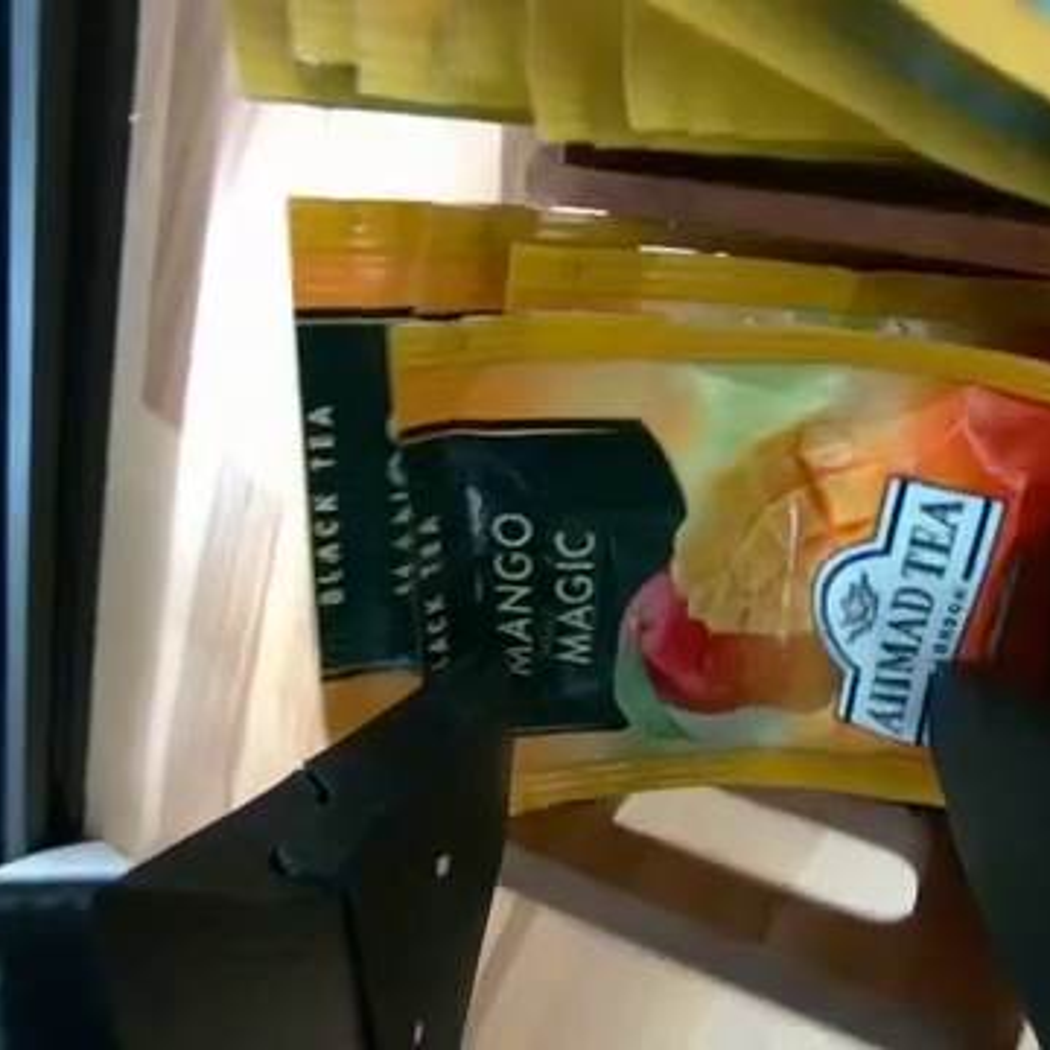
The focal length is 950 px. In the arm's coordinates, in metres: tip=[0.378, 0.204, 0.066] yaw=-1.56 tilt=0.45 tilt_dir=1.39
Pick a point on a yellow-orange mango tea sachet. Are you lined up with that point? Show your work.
Yellow-orange mango tea sachet: at (727, 570)
Going straight down, the gripper lands at: (736, 698)
Error right in the picture: about 0.000 m
Error up in the picture: about 0.017 m
Picture right, in the arm's axes = (cos(yaw), sin(yaw)) = (cos(-1.56), sin(-1.56)) = (0.011, -1.000)
Picture up, in the arm's axes = (-sin(yaw), cos(yaw)) = (1.000, 0.011)
Move = error right * picture right + error up * picture up = 0.000 * (0.011, -1.000) + 0.017 * (1.000, 0.011) = (0.017, 0.000) m
New position = tip + move = (0.378, 0.204) + (0.017, 0.000) = (0.395, 0.204) m
Length of the move = sqrt(0.017^2 + 0.000^2) = 0.017 m
Lined up (within 0.02 m)? 0.017 < 0.02, so yes
